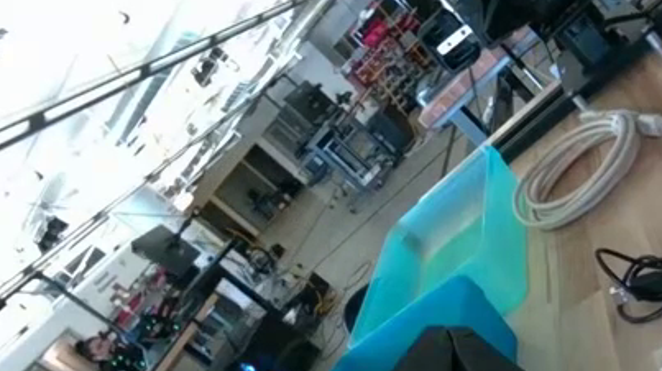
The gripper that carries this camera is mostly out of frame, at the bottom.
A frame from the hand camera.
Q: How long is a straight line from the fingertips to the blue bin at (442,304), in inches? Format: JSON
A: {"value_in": 14.2}
